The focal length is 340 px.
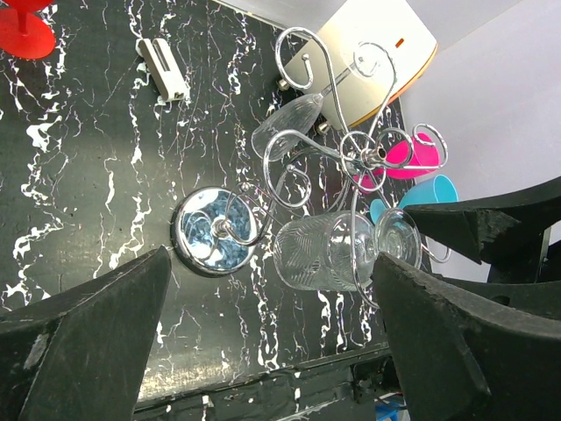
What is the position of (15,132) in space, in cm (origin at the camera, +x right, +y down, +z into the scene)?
(-33.3, -10.3, 43.6)

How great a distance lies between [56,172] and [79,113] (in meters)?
0.095

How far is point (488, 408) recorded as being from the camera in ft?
0.232

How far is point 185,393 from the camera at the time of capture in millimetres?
477

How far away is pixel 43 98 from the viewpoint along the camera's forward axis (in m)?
0.464

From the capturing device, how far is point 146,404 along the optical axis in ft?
1.464

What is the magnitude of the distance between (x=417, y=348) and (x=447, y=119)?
0.956 m

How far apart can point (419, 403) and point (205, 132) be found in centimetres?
55.5

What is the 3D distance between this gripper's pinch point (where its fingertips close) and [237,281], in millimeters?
427

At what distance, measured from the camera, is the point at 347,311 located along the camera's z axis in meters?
0.678

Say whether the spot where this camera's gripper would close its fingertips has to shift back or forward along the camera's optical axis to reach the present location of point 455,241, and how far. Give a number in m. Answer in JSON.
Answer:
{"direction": "forward", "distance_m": 0.108}

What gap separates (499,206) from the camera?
223 mm

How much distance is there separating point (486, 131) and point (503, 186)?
0.145 m

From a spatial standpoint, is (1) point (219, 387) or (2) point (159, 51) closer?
(1) point (219, 387)

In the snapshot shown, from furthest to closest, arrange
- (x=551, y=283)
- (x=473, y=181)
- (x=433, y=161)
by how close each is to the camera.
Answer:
(x=473, y=181) > (x=433, y=161) > (x=551, y=283)

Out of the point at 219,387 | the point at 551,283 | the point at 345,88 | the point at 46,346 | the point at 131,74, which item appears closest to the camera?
the point at 46,346

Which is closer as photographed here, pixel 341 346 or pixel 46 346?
pixel 46 346

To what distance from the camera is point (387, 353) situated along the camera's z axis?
0.705 meters

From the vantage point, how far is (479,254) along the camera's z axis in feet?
0.838

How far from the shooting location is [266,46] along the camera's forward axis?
2.398ft

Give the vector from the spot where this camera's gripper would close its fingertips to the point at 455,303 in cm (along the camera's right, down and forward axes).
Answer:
(4.8, 0.4, -6.2)

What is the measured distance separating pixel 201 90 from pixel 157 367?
0.454 metres

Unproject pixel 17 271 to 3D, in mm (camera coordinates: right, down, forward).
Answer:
(-305, 70, 404)

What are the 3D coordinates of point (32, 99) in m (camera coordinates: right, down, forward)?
(-0.325, -0.153, 0.456)

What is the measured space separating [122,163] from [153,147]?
5.7 cm

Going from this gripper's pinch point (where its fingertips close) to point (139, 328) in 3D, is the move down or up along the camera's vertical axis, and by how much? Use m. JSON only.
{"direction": "down", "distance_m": 0.021}
